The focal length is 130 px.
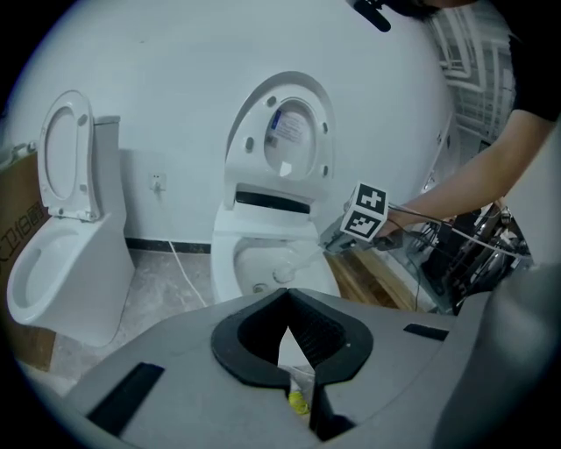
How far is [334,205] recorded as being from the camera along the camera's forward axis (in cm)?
91.3

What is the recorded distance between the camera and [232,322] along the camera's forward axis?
0.058 meters

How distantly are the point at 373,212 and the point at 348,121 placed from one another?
0.695 meters

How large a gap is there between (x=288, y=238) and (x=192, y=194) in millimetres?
495

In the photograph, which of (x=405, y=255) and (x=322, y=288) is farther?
(x=405, y=255)

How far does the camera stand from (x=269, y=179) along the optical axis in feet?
1.359

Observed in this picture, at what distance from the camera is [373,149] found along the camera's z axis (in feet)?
2.401

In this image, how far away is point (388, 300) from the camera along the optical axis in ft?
2.238

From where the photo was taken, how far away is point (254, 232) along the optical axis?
44.0cm

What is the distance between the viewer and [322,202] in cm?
53.9

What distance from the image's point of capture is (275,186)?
0.435m

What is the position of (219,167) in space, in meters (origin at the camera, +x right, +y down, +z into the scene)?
(-0.286, -0.248, 0.531)

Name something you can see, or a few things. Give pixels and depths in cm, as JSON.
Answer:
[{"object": "toilet lid", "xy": [285, 141], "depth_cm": 46.5}, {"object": "bowl", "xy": [230, 264], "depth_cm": 33.0}]

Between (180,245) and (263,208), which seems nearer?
(263,208)

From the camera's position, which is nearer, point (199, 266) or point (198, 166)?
point (198, 166)

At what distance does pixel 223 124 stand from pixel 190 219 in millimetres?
486

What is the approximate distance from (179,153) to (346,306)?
2.268 feet

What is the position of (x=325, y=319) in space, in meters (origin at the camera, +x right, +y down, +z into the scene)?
(0.024, 0.055, 0.064)
